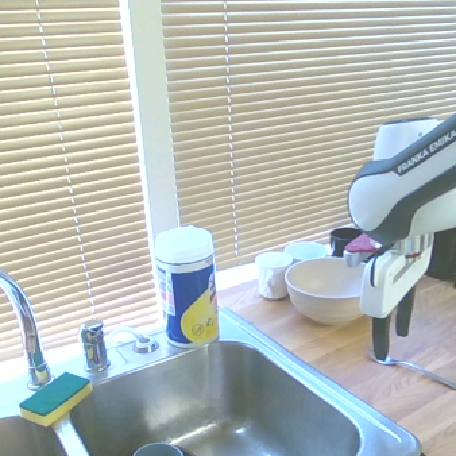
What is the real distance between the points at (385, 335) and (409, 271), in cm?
10.0
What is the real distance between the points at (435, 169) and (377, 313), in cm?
25.2
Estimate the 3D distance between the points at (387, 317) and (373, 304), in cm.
5.9
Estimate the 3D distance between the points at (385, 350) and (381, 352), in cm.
1.0
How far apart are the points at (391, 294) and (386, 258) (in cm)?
5.2
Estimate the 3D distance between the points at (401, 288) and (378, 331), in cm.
7.1
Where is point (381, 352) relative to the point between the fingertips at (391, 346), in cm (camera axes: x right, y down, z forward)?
-3.0, 0.4, -4.2
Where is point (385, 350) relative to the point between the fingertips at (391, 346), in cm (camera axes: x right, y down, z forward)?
-2.6, -0.1, -4.9
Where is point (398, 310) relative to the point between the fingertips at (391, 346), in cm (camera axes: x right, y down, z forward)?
1.6, -5.4, 1.6
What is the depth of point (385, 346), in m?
0.782
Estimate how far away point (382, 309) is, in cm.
71.3
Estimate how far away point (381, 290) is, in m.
0.705
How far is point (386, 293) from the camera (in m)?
0.712
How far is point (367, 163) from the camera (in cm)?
61.9
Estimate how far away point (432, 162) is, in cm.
52.3
